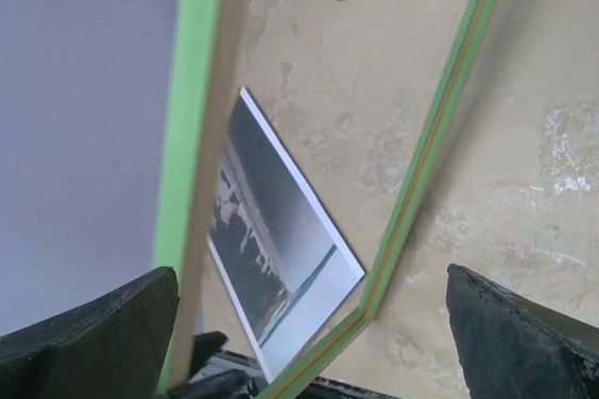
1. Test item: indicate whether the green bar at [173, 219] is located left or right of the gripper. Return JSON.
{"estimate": "left"}
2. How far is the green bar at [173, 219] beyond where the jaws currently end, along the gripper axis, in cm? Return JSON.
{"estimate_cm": 5.6}
